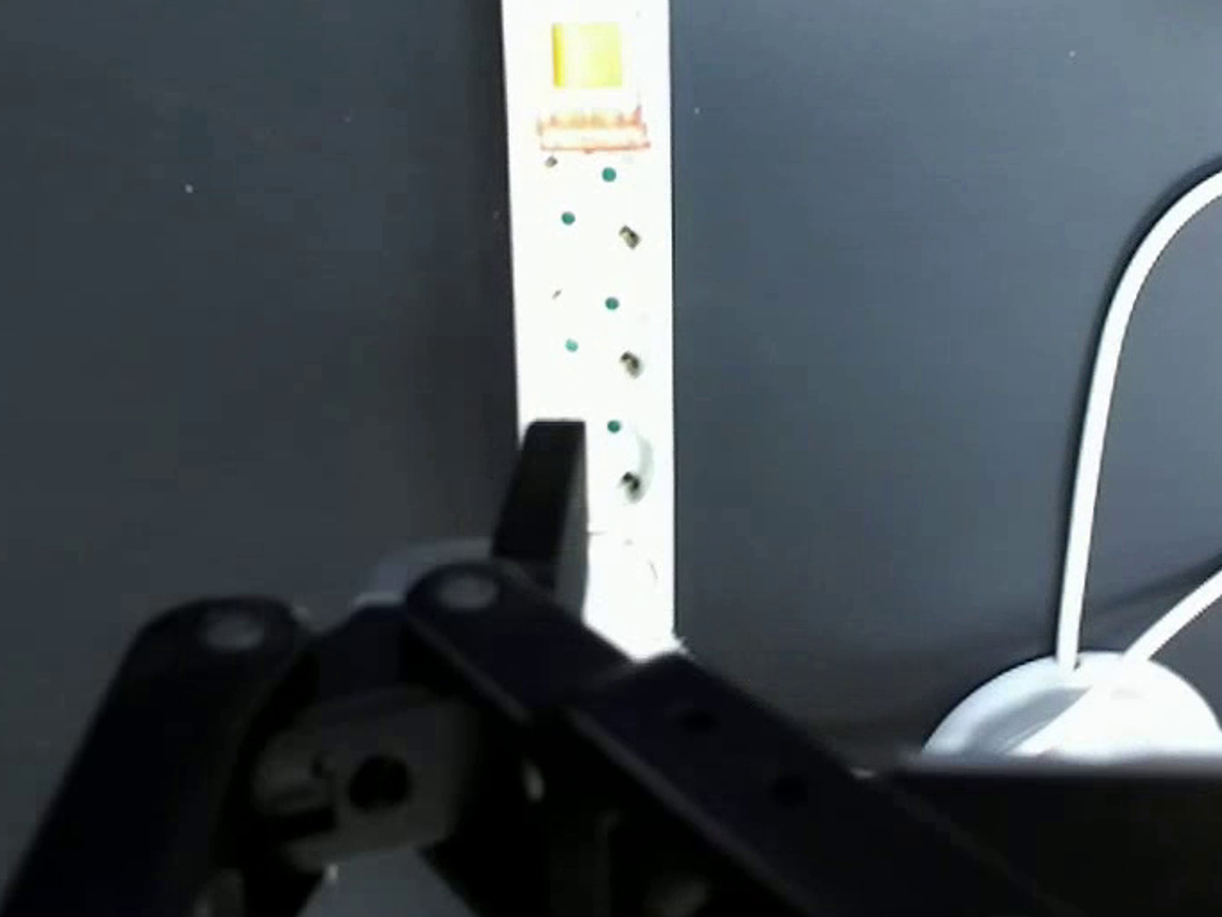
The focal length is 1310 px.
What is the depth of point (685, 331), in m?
0.459
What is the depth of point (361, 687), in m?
0.111
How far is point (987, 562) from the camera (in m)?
0.497
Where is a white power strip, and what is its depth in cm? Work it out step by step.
Location: (595, 285)
Opposite edges: (507, 191), (672, 187)
Size in the image = √((672 - 507)² + (191 - 187)²) = 165 px
True size ≈ 5.2 cm
Depth = focal length · true size / size in the image = 1310 · 5.2 / 165 = 41.3 cm
